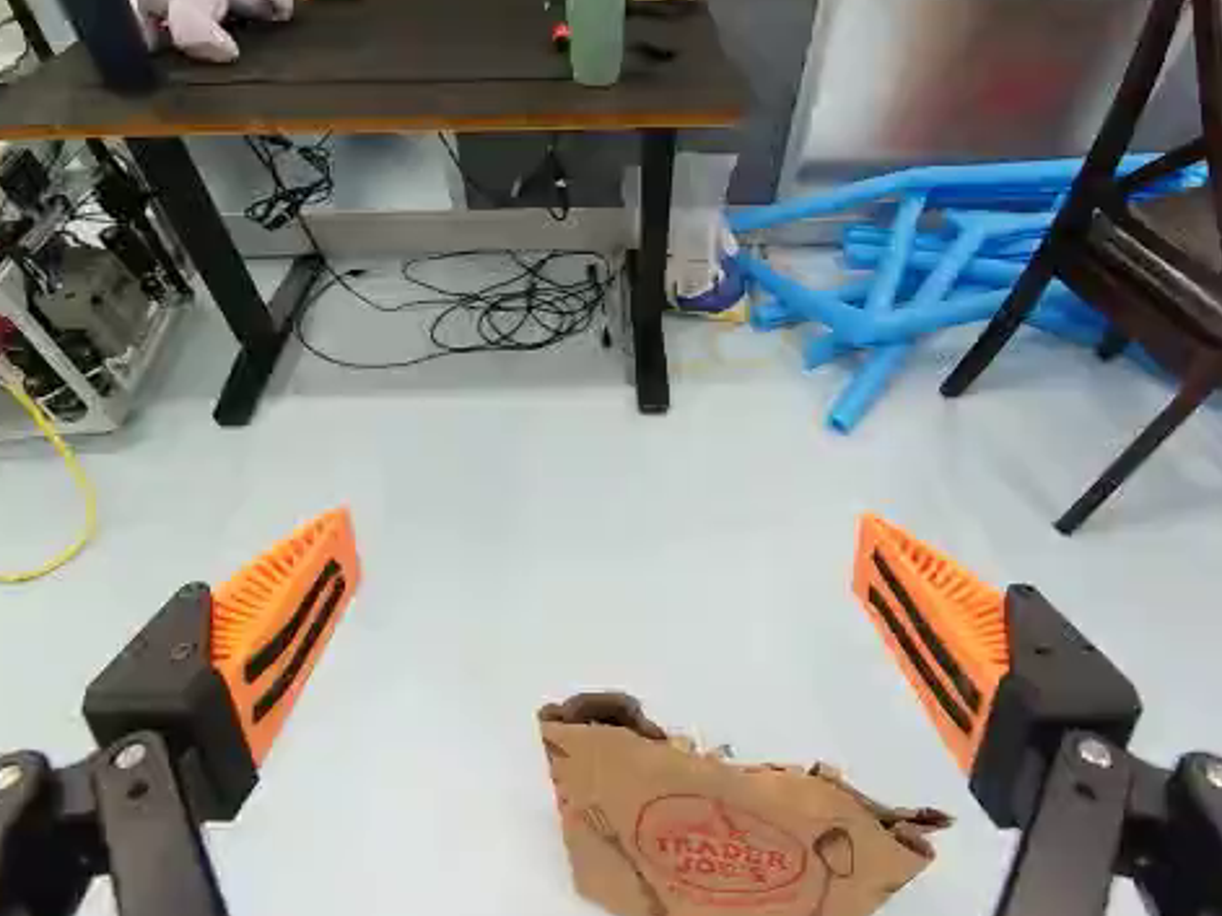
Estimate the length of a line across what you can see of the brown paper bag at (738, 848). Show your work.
True span ≈ 33.4 cm
Edges: (551, 783), (884, 899)
Apparent span = sqrt((884 - 551)^2 + (899 - 783)^2) = 353 px
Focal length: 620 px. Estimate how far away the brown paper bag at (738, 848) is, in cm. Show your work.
Depth = focal length * true span / apparent span = 620 * 33.4 / 353 = 58.7 cm
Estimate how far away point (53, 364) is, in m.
1.020
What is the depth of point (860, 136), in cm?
151.1
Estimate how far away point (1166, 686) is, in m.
0.938
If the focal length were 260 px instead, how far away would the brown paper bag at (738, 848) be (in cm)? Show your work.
Depth = focal length * true span / apparent span = 260 * 33.4 / 353 = 24.6 cm
